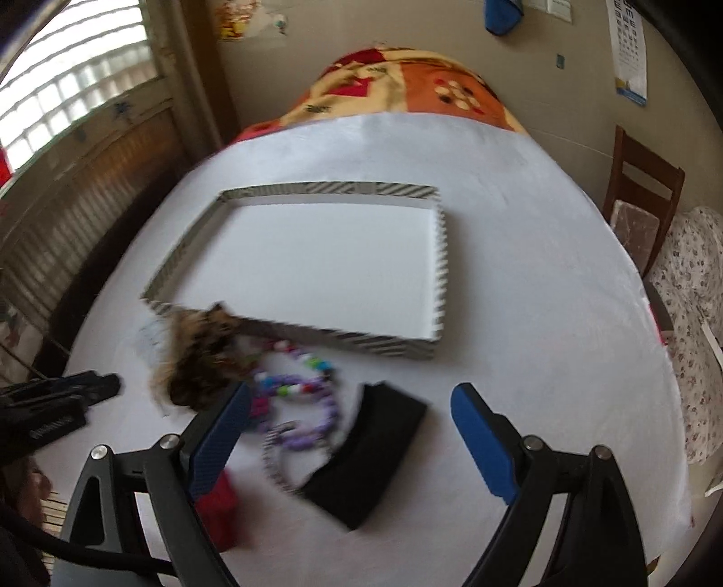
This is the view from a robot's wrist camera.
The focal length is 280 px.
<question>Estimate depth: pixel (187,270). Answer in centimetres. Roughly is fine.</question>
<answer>33</answer>
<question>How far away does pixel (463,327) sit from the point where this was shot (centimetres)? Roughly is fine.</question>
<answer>24</answer>
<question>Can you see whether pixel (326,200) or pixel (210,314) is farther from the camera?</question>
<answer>pixel (326,200)</answer>
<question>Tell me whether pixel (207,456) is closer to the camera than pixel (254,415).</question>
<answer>yes</answer>
